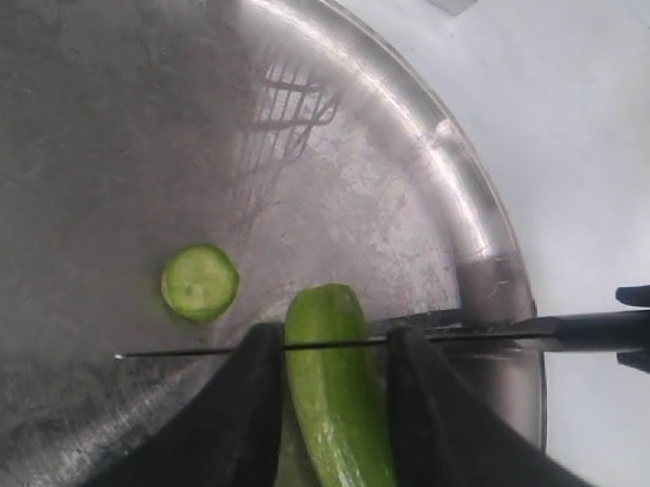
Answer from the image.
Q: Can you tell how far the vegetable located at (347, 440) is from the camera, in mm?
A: ~141 millimeters
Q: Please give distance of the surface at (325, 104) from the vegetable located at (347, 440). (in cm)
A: ~12.2 centimeters
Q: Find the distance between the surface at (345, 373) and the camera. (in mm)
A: ~149 millimeters
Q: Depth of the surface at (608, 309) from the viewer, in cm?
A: ~30.1 centimeters
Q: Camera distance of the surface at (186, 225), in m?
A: ~0.179 meters
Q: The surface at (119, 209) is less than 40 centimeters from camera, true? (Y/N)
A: Y
